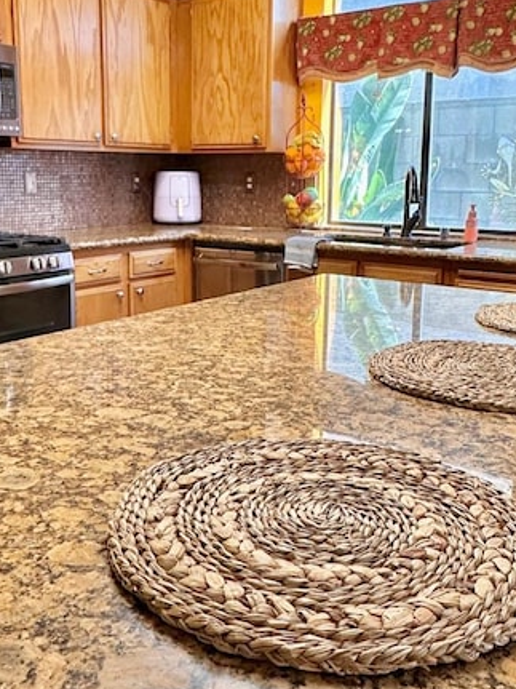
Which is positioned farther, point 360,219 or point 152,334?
point 360,219

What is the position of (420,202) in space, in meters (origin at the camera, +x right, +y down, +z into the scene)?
(0.88, -0.78, 3.72)

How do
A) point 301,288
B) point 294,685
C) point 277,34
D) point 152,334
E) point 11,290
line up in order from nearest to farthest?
point 294,685 < point 152,334 < point 301,288 < point 11,290 < point 277,34

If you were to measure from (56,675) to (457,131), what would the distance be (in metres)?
3.69

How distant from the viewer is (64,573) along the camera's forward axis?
1.90 feet

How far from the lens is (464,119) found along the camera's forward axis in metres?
3.65

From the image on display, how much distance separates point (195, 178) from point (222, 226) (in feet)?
1.15

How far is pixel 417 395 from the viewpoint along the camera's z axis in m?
1.04

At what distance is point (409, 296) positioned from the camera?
73.6 inches

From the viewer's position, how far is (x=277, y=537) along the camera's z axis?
0.60 metres

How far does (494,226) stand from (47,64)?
2455 millimetres

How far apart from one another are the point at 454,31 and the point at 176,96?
1668 millimetres

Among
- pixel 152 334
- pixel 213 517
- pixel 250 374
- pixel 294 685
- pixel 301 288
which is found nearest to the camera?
pixel 294 685

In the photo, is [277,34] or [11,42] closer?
[11,42]

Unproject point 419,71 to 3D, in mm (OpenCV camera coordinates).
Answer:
(879, -1496, 3708)

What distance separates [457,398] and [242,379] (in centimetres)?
33

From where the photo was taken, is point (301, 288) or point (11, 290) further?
point (11, 290)

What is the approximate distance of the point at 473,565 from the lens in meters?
0.57

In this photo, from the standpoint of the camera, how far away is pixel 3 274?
287 cm

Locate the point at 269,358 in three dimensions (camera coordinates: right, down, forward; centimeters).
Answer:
(2, 2, 125)

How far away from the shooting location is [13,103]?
3184mm

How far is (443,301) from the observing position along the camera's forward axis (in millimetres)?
1812

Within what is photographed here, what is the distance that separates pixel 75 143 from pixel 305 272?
1417 millimetres
